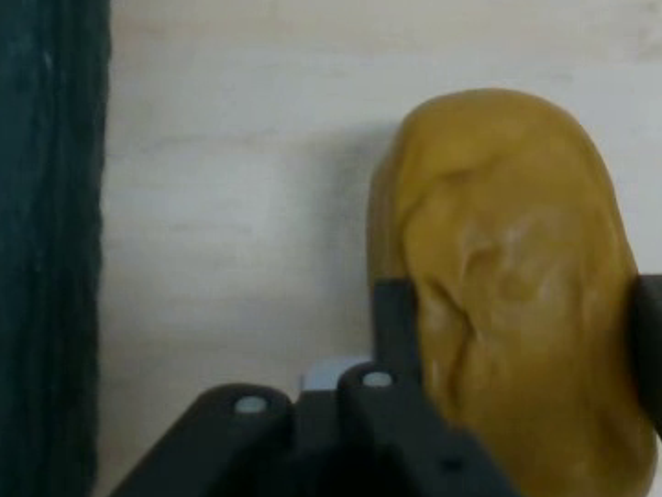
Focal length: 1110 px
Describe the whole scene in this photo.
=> A black gripper reaches in from the bottom, with its fingers on either side of a rounded, lumpy, yellow-brown object. The object rests on a pale surface with a faint wood-like grain. A dark green strip runs along the left edge of the view.
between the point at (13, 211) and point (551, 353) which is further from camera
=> point at (13, 211)
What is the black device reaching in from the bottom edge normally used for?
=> Gripping and picking up objects
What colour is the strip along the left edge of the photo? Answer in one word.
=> Green
